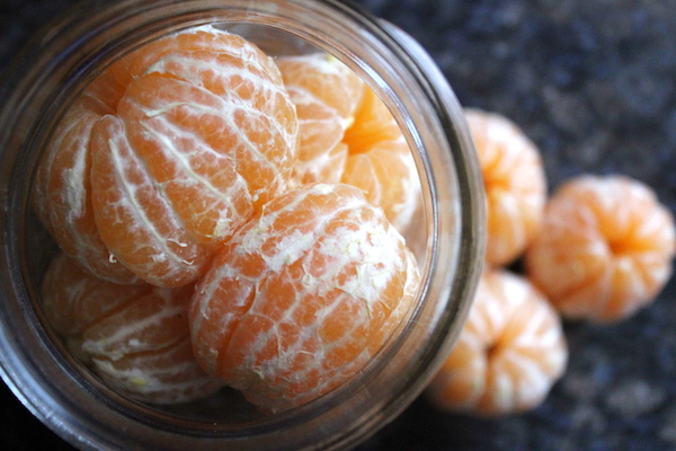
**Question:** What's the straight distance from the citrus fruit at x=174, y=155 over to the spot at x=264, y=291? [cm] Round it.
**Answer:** 3

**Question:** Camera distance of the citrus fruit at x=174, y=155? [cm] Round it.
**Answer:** 18

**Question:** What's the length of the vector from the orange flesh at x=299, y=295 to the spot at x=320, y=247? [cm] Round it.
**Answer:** 1

